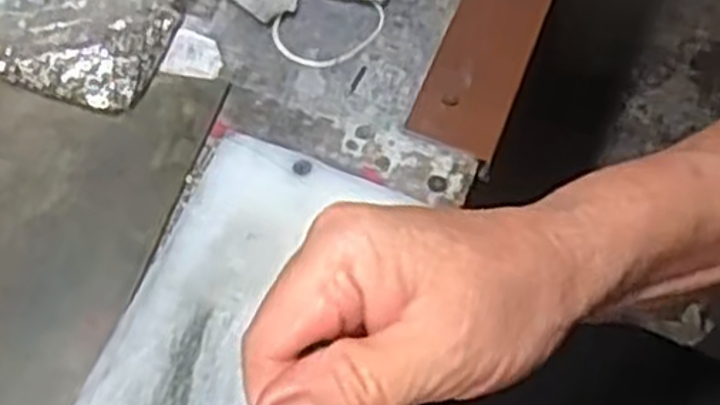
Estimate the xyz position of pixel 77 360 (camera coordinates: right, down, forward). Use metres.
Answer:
(-0.100, 0.055, 0.346)

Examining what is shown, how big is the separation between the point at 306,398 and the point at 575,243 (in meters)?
0.09

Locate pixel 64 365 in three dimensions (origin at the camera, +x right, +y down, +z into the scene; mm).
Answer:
(-104, 57, 344)

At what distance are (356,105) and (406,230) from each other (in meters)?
0.16

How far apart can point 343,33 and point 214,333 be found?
15.4 centimetres

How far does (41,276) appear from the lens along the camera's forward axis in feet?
1.18

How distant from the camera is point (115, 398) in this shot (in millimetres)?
331

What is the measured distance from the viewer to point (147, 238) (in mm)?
372

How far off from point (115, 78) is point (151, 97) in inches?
0.64

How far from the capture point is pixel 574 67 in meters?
1.20

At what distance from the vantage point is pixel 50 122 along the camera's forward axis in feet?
1.28

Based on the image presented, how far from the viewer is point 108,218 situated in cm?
37.5

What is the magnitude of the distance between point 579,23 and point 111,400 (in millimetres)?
1016

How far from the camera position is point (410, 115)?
406 mm

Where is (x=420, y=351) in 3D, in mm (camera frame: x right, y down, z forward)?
(15, 37, 246)

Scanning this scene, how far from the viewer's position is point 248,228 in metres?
0.37

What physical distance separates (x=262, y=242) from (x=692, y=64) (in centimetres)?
100.1

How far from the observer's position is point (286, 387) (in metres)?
0.24
